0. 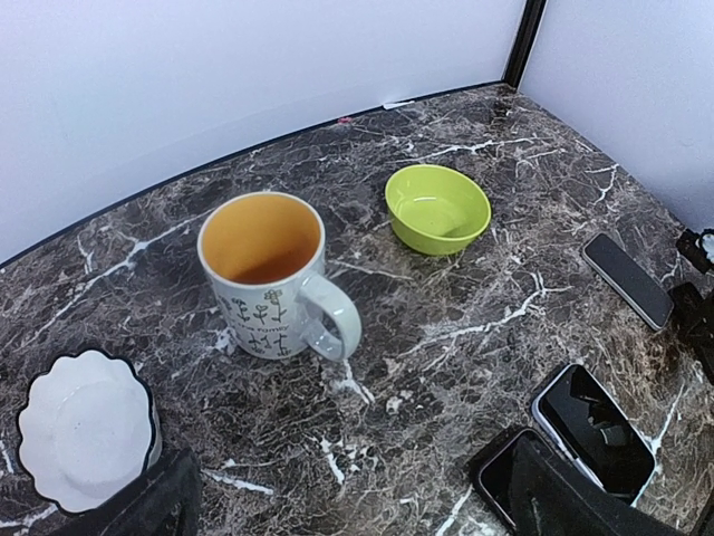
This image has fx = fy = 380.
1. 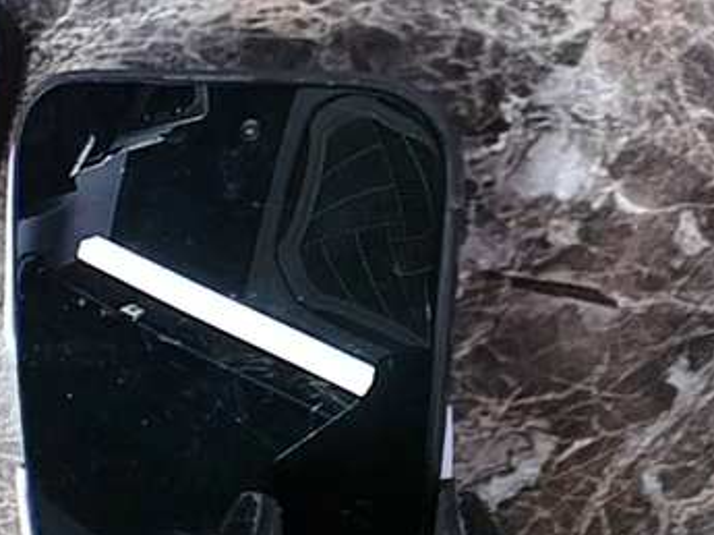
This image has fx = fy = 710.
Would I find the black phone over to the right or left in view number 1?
Left
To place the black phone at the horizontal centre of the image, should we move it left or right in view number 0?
Left
